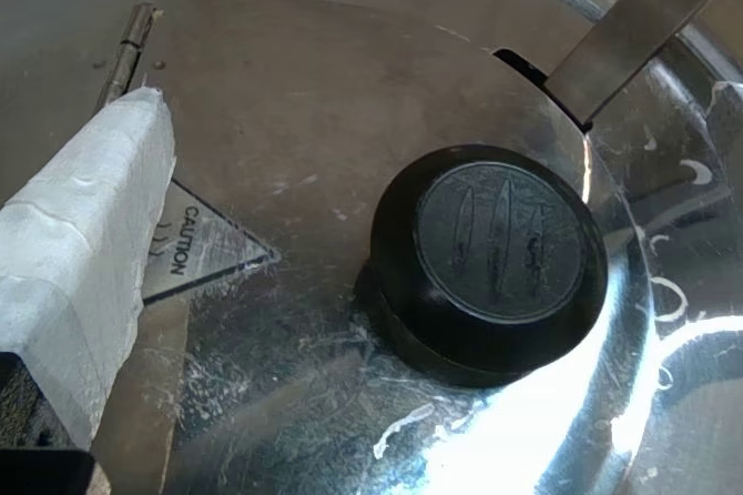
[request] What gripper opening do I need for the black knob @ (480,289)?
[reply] About 4.5 cm.
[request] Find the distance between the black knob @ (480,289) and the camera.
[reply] About 13.0 cm.
